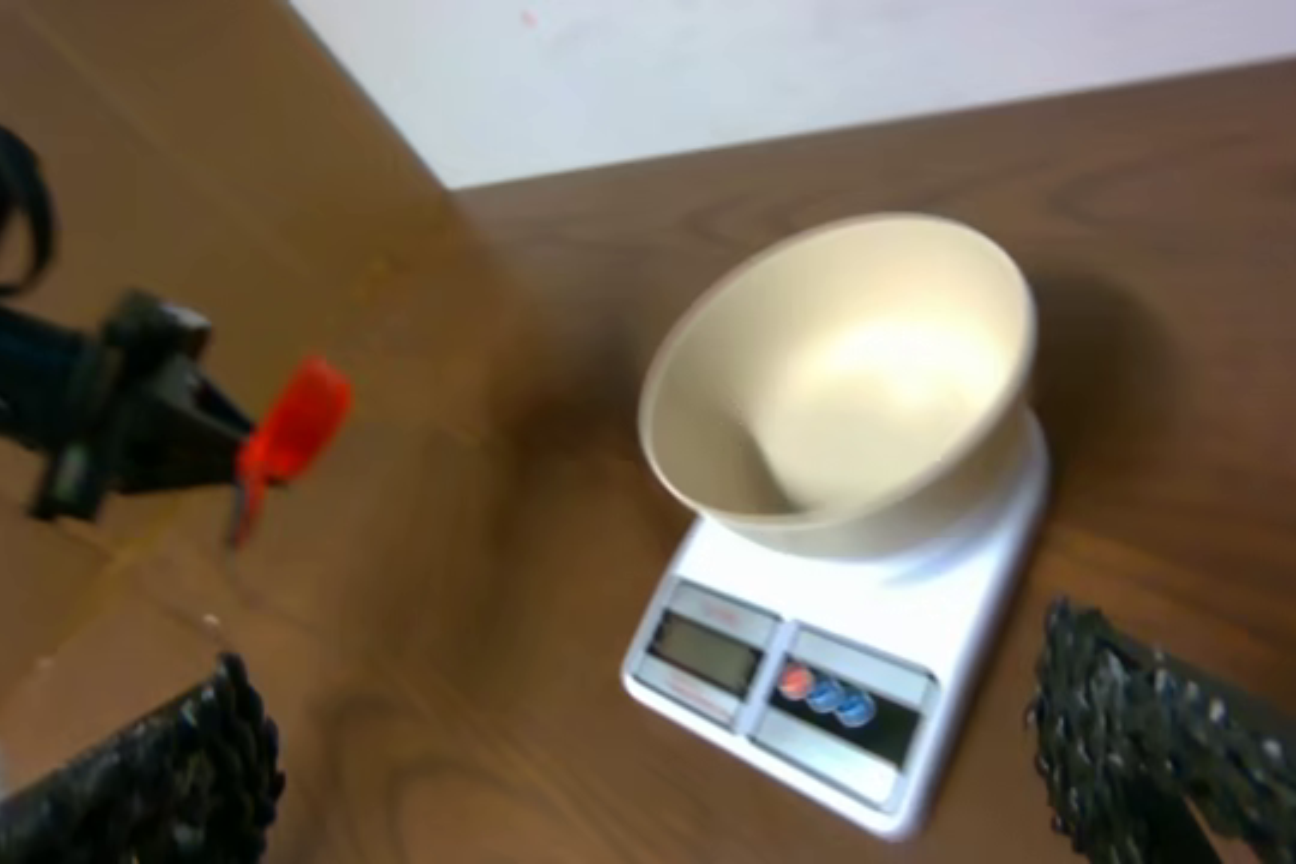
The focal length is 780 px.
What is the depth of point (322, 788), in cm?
47.5
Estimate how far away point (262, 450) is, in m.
0.361
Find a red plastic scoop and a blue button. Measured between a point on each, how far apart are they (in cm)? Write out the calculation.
Red plastic scoop: pixel (294, 433), depth ~ 36.8 cm
Blue button: pixel (822, 699), depth ~ 32.3 cm
Offset in the image plane ~ 26.3 cm
Depth offset = 36.8 - 32.3 = 4.5 cm
Total distance = sqrt(offset in the image plane**2 + depth offset**2) = sqrt(26.3**2 + 4.5**2) = 26.7 cm
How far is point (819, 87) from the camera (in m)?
0.604
